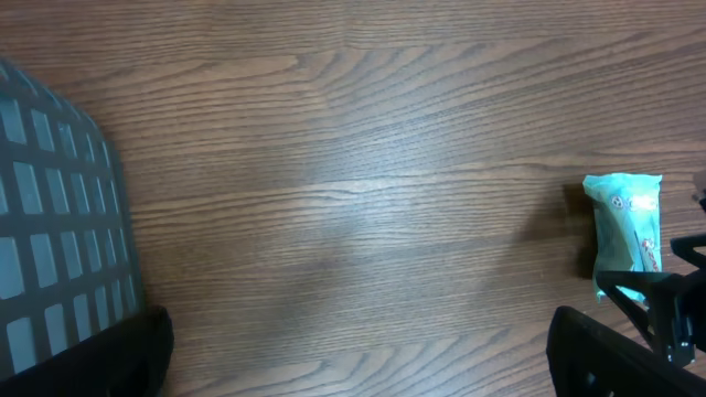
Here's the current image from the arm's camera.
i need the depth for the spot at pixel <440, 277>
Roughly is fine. 34 cm
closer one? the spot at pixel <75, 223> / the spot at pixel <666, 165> the spot at pixel <75, 223>
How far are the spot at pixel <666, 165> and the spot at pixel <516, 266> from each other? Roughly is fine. 20 cm
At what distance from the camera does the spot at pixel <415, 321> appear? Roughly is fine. 34 cm
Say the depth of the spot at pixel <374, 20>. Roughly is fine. 34 cm
